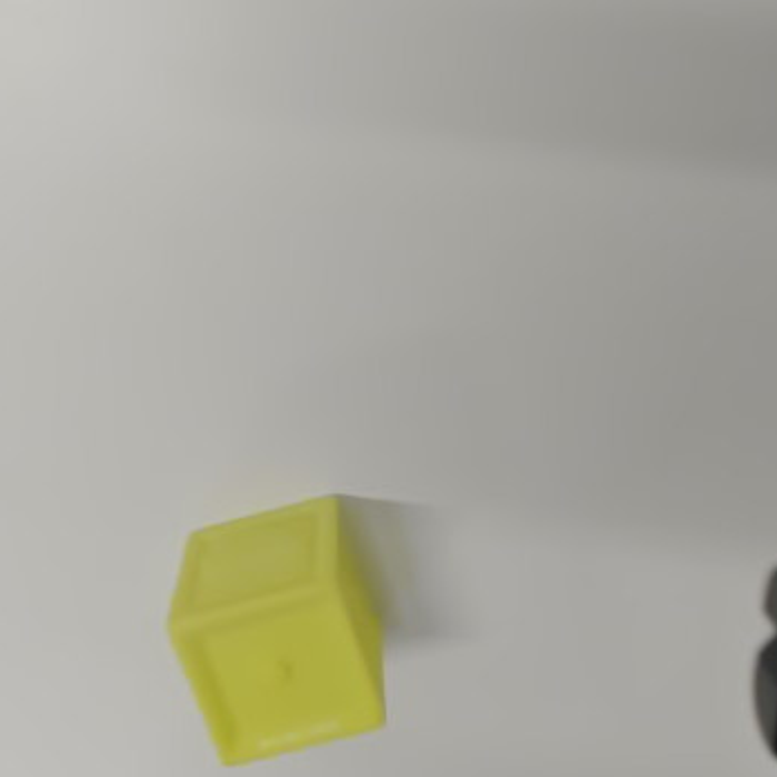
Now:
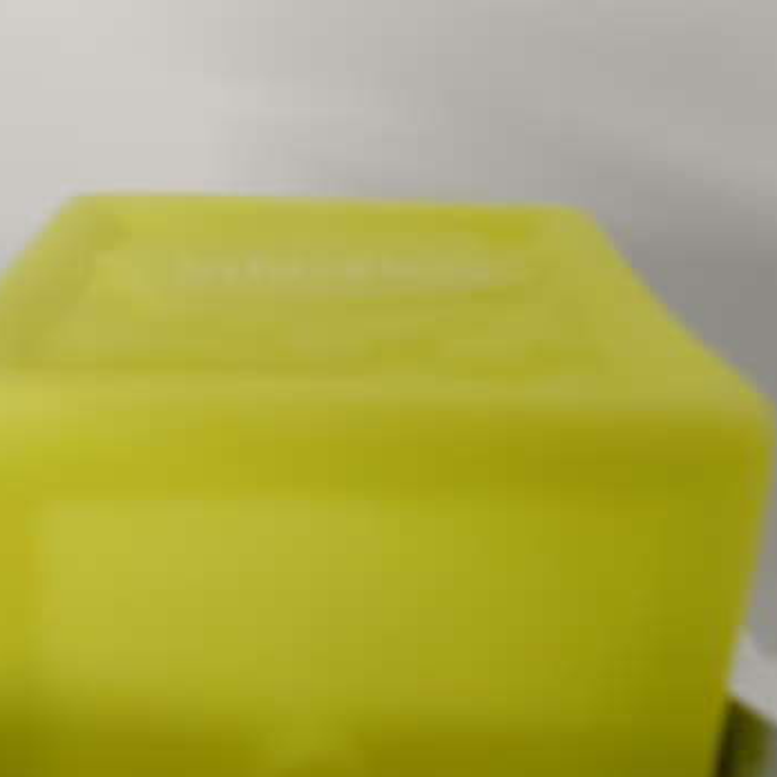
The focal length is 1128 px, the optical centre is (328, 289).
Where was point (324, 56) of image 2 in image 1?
[250, 493]
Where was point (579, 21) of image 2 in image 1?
[365, 441]
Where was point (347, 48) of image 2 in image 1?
[259, 486]
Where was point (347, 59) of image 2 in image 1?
[261, 490]
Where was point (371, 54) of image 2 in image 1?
[272, 485]
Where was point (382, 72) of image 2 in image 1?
[280, 491]
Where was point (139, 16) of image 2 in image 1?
[156, 503]
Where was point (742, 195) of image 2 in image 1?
[480, 491]
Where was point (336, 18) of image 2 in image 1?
[249, 475]
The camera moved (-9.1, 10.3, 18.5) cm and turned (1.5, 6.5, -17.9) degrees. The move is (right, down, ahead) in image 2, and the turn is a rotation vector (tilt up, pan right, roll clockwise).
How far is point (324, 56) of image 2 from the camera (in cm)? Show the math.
In image 1: (250, 493)
Lens distortion: small
Without the rotation = (250, 493) rotated by (-1.5, -6.5, 17.9) degrees = (56, 472)
Parallax in y = 472 - 56 = 416 px
Pixels from centre = 472 - 289 = 183 px
Depth = (focal length · move down - pixels from centre · move ahead) / parallax = (1128 · 10.3 - 183 · 18.5) / 416 = (11618.4 - 3385.5) / 416 = 8232.9 / 416 = 19.8 cm
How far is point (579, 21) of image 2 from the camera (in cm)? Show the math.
In image 1: (365, 441)
Lens distortion: small
Without the rotation = (365, 441) rotated by (-1.5, -6.5, 17.9) degrees = (185, 456)
Parallax in y = 456 - 21 = 435 px
Pixels from centre = 456 - 289 = 167 px
Depth = (focal length · move down - pixels from centre · move ahead) / parallax = (1128 · 10.3 - 167 · 18.5) / 435 = (11618.4 - 3089.5) / 435 = 8528.9 / 435 = 19.6 cm
